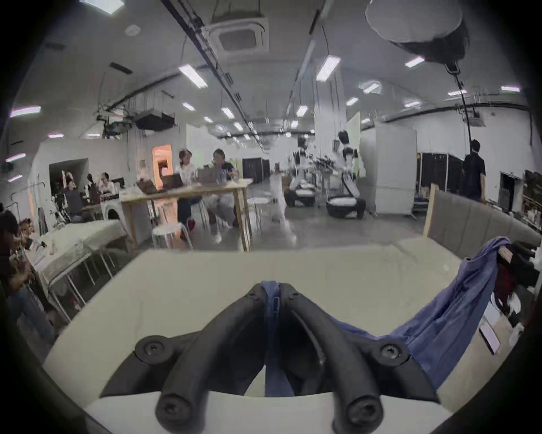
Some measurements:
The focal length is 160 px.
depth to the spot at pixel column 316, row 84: 4.30 m
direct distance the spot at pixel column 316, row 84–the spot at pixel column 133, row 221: 6.48 m
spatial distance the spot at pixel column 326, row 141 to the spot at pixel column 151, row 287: 5.86 m
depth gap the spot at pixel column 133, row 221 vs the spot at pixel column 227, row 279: 1.07 m
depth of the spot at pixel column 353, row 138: 3.04 m
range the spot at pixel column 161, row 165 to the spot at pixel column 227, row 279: 7.53 m
